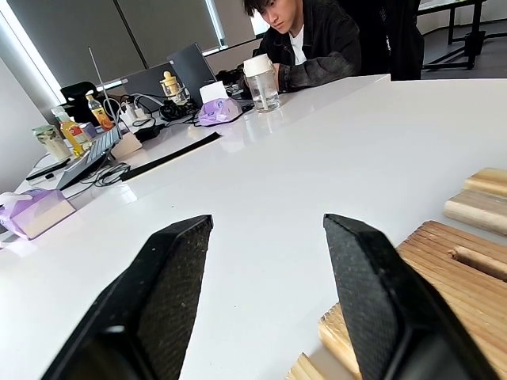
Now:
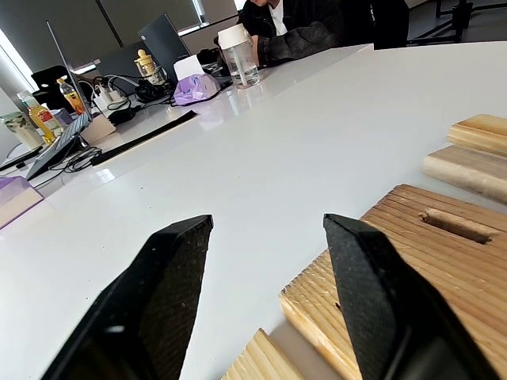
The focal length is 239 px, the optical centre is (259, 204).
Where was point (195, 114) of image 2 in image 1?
[218, 136]
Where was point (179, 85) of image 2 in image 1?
[204, 107]
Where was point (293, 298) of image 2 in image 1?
[333, 326]
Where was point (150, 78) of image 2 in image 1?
[173, 98]
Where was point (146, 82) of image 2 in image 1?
[171, 102]
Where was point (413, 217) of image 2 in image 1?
[443, 254]
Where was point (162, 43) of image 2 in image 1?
[189, 68]
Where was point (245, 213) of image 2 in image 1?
[275, 237]
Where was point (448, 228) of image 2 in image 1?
[477, 266]
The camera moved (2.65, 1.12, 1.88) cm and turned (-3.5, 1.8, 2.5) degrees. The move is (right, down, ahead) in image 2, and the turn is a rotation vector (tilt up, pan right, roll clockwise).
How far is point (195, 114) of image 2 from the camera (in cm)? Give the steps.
Same point in image 1: (218, 136)
Lens distortion: small
Corrected for the turn = (218, 136) rotated by (3.5, -1.8, -2.5) degrees = (206, 122)
Disparity in x = 206 - 195 = 11 px
Pixels from centre = 206 - 259 = -53 px
Depth = (focal length × move right - pixels from centre × move ahead) / disparity = (239 × 2.65 - (-53) × 1.88) / 11 = (633.35 - (-99.64)) / 11 = 732.99 / 11 = 66.6 cm
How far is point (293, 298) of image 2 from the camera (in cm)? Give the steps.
Same point in image 1: (333, 326)
Lens distortion: small
Corrected for the turn = (333, 326) rotated by (3.5, -1.8, -2.5) degrees = (328, 304)
Disparity in x = 328 - 293 = 35 px
Pixels from centre = 328 - 259 = 69 px
Depth = (focal length × move right - pixels from centre × move ahead) / disparity = (239 × 2.65 - 69 × 1.88) / 35 = (633.35 - 129.72) / 35 = 503.63 / 35 = 14.4 cm
